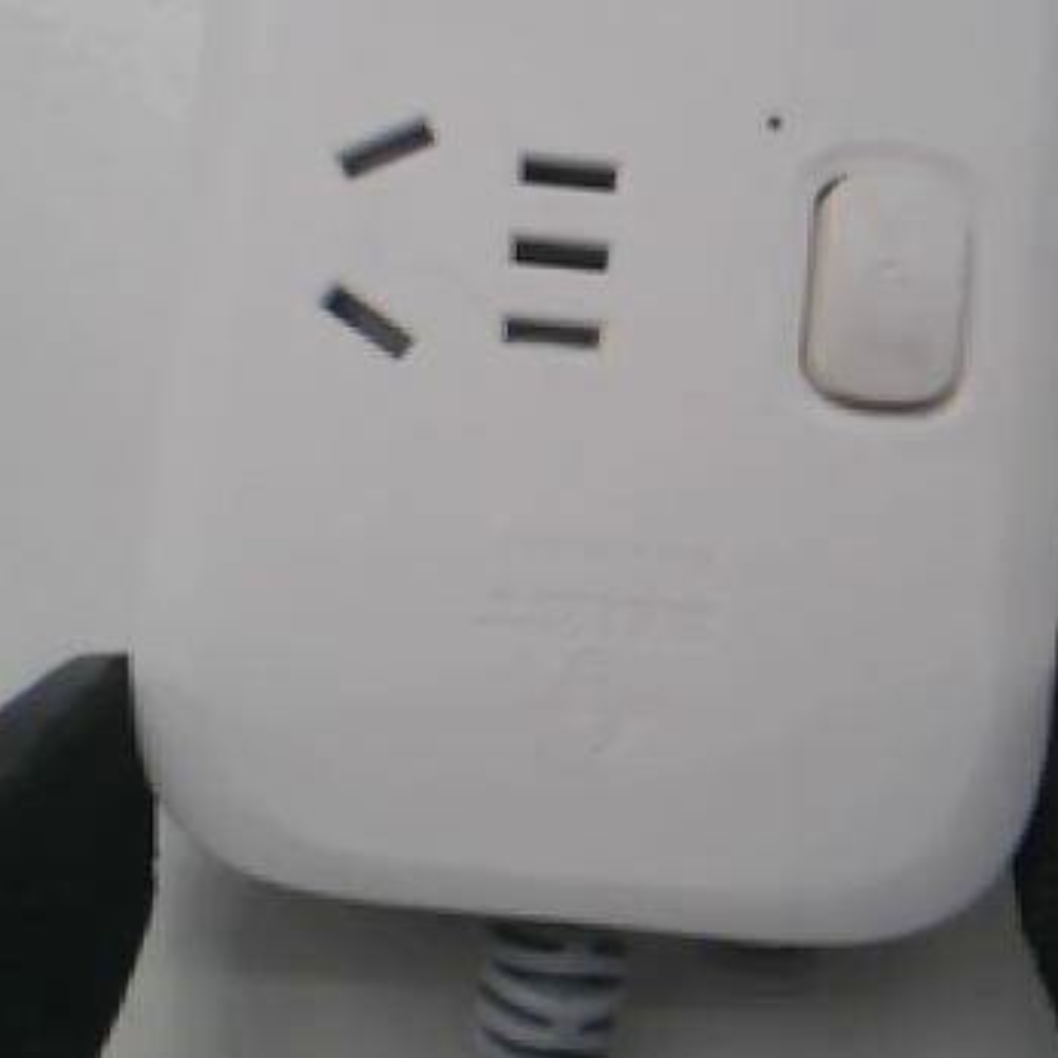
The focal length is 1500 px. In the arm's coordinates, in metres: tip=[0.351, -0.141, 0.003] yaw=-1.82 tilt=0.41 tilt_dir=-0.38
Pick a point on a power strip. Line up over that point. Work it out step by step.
Power strip: at (606, 536)
Where the gripper would land: (599, 823)
Offset right in the image ≈ -0.001 m
Offset up in the image ≈ 0.024 m
Image right, in the arm's axes = (cos(yaw), sin(yaw)) = (cos(-1.82), sin(-1.82)) = (-0.247, -0.969)
Image up, in the arm's axes = (-sin(yaw), cos(yaw)) = (0.969, -0.247)
Move = offset right × image right + offset up × image up = -0.001 × (-0.247, -0.969) + 0.024 × (0.969, -0.247) = (0.024, -0.005) m
New position = tip + move = (0.351, -0.141) + (0.024, -0.005) = (0.375, -0.146) m
Distance to move = √(0.024² + (-0.005)²) = 0.025 m
Lined up before moving (within 0.02 m)? 0.025 ≥ 0.02, so no
